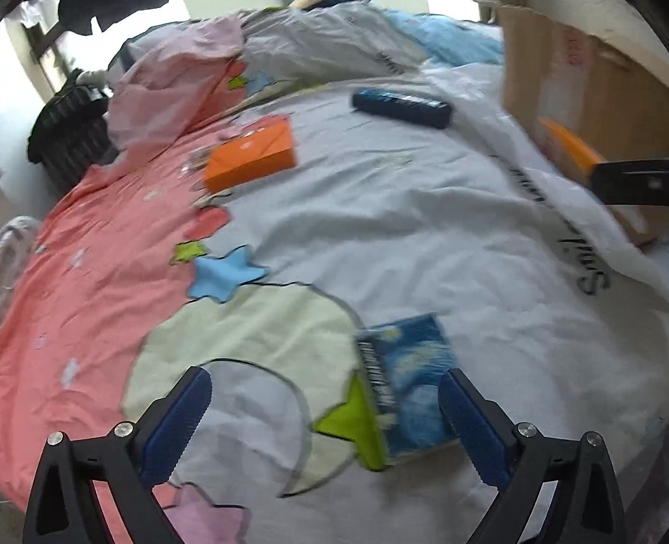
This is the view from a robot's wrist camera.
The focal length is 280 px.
Prompt: How far is the blue starry-print packet at column 409, row 398 from me, looking through this camera? Use a full sentence.
Response: The range from the camera to the blue starry-print packet at column 409, row 398 is 0.107 m.

Prompt: what is distance of the spot at pixel column 375, row 133 to the camera
Use a full sentence.
Response: The camera sees the spot at pixel column 375, row 133 at a depth of 0.283 m.

Prompt: Find the distance between the spot at pixel column 83, row 304 and the camera. Use a full sentence.
Response: Measured from the camera, the spot at pixel column 83, row 304 is 0.221 m away.

Prompt: Give the depth of the spot at pixel column 189, row 180 relative to the camera. Use a full sentence.
Response: The spot at pixel column 189, row 180 is at a depth of 0.310 m.

Prompt: What's the depth to the spot at pixel column 388, row 257? Use a full sentence.
Response: Relative to the camera, the spot at pixel column 388, row 257 sits at a depth of 0.182 m.

